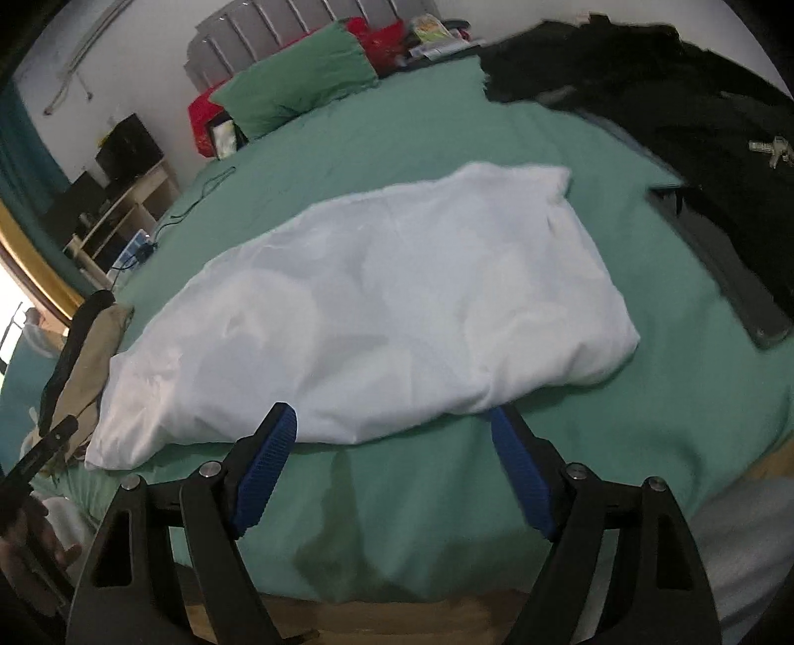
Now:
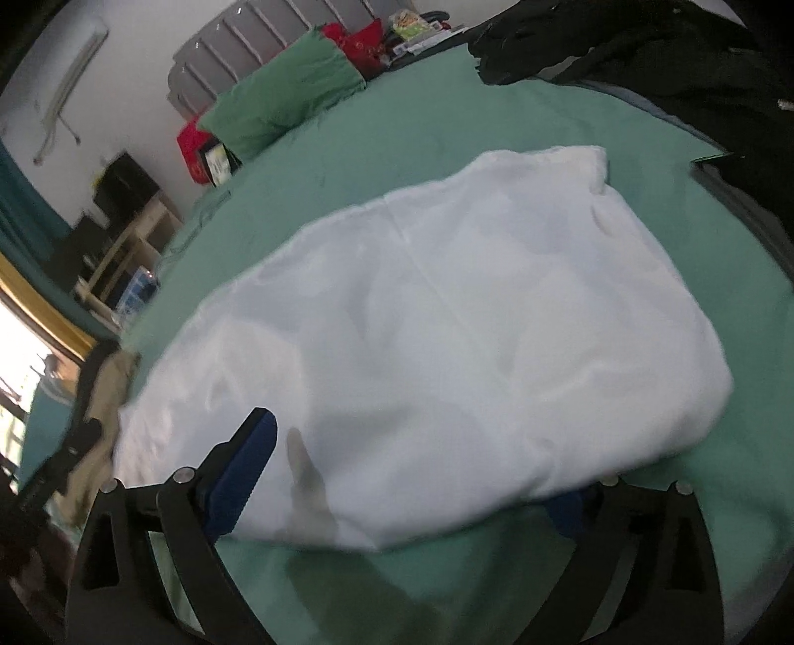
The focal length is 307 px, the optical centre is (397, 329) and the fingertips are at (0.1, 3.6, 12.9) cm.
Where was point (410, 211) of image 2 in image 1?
[403, 203]
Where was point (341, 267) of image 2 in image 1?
[342, 240]
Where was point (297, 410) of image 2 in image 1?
[303, 339]
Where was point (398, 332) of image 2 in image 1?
[384, 289]
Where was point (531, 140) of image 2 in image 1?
[514, 156]
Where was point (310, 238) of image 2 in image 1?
[316, 216]
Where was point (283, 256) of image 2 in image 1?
[290, 228]
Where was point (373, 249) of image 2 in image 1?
[370, 229]
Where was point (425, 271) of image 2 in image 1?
[409, 248]
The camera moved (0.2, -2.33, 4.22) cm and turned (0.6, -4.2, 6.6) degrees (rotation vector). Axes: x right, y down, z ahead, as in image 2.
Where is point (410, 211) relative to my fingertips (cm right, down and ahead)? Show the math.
Same point in image 1: (403, 203)
Lens distortion: small
Without the rotation = (403, 203) rotated by (-0.6, 4.2, -6.6) degrees = (411, 205)
Disparity in y = 205 - 211 = -6 px, too small to triangulate
Depth by eye ≈ 18.4 cm
Right of the camera ≈ 0.9 cm
Down from the camera ≈ -7.5 cm
Offset = (right, down, depth) - fingertips = (0.9, -7.5, 18.4) - (0.1, 3.6, 12.9) = (0.8, -11.1, 5.5) cm
Between the fingers? no
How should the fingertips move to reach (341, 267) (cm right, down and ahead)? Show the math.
Same point in image 1: (342, 240)
Lens distortion: too large to triangulate
Depth by eye ≈ 18.3 cm
Right of the camera = (x - centre x) · depth / focal length = (341 - 397) · 18.3 / 307 = -3.3 cm
Down from the camera = (y - centre y) · depth / focal length = (267 - 329) · 18.3 / 307 = -3.7 cm
Offset = (right, down, depth) - fingertips = (-3.3, -3.7, 18.3) - (0.1, 3.6, 12.9) = (-3.4, -7.3, 5.4) cm
Between the fingers? no
